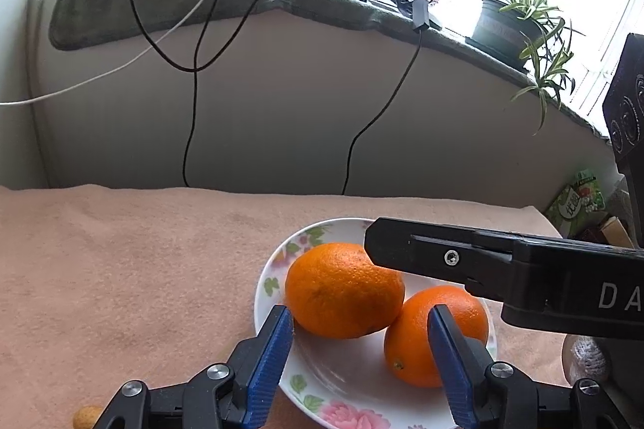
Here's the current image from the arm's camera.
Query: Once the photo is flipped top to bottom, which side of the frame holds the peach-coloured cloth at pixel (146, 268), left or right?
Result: Left
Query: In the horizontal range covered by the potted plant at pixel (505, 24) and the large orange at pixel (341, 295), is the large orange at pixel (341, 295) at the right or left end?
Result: Left
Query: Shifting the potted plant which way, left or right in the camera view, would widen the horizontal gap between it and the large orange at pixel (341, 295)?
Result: Right
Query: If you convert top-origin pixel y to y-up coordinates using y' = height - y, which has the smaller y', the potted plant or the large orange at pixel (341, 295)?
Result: The large orange
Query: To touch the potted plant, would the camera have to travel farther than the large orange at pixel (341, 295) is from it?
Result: Yes
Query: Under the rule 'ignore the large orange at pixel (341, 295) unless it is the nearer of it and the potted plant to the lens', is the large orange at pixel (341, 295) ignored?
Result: No
